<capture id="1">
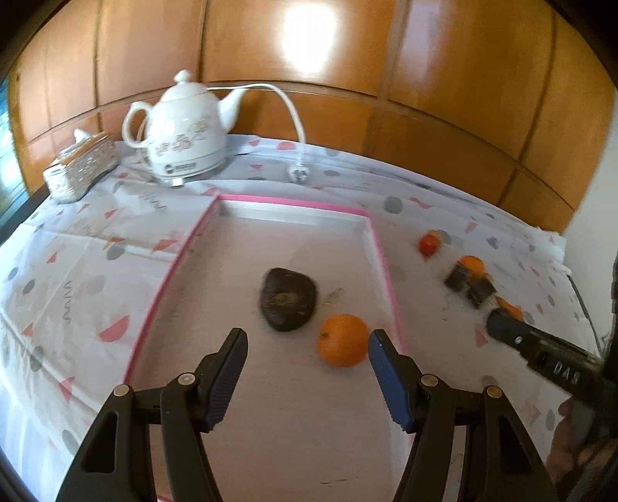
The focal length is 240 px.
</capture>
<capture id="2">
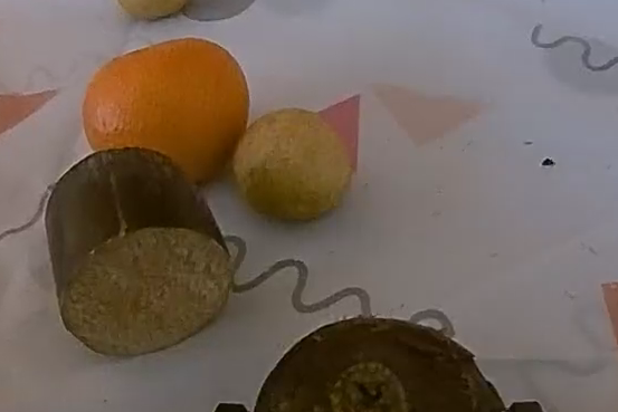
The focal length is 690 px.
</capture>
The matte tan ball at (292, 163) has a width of 2.7 cm.
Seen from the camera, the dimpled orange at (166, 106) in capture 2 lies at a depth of 14.7 cm.
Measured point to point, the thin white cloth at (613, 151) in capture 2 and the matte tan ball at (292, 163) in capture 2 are 8.1 cm apart.
